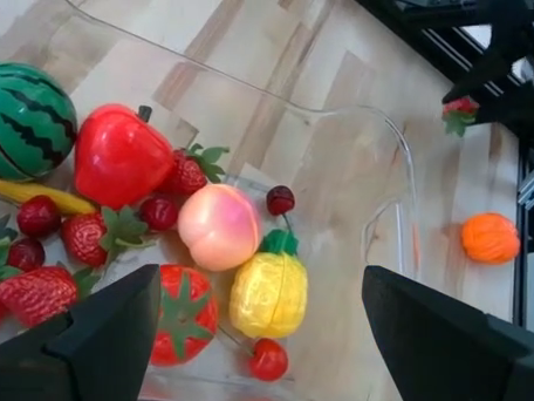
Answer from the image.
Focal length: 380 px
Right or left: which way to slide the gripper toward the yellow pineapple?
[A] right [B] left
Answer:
A
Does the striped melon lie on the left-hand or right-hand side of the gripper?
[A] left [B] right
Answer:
A
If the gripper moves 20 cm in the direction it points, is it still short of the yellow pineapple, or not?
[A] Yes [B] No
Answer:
B
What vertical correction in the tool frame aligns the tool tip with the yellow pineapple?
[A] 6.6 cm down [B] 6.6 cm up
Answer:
A
